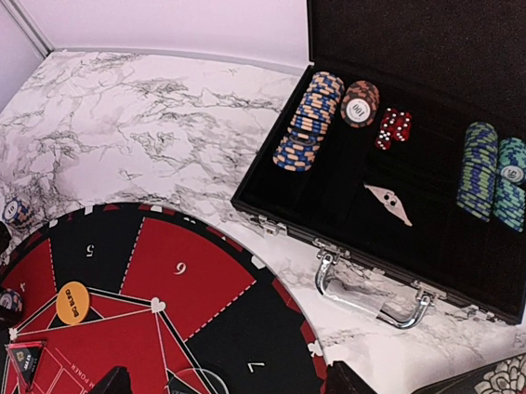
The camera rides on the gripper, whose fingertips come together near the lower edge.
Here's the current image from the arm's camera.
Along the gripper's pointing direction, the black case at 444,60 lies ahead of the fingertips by 23.1 cm.
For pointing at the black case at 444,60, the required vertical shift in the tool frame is up.
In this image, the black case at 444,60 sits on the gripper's right.
